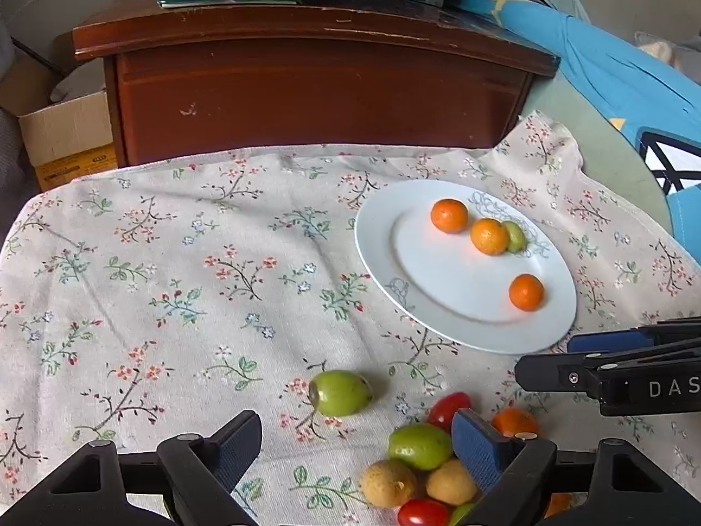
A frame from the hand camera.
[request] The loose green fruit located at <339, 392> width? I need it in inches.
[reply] I'd estimate 1.5 inches.
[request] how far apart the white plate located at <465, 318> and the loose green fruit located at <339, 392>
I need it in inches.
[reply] Somewhere around 4.7 inches.
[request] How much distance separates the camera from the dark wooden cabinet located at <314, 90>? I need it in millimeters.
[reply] 333 millimeters or so.
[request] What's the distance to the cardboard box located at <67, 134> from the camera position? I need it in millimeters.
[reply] Roughly 352 millimeters.
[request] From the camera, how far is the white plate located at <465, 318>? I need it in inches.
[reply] Close to 11.5 inches.
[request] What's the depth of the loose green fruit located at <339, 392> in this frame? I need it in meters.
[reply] Close to 0.221 meters.
